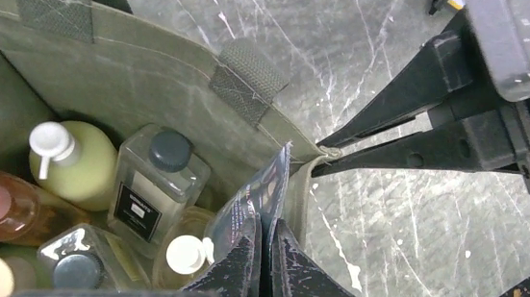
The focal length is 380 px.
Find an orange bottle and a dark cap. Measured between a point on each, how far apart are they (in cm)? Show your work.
Orange bottle: pixel (11, 211), depth ≈ 28.7 cm
Dark cap: pixel (169, 149), depth ≈ 32.0 cm
Gap across the image ≈ 12.4 cm
Depth gap = 32.0 − 28.7 = 3.3 cm
Straight-line distance = √(gap across the image² + depth gap²) = √(12.4² + 3.3²) = 12.8 cm
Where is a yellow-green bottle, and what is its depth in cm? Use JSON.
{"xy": [73, 155], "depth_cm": 32.9}
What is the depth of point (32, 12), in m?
0.221
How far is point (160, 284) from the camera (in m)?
0.320
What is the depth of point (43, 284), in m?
0.308
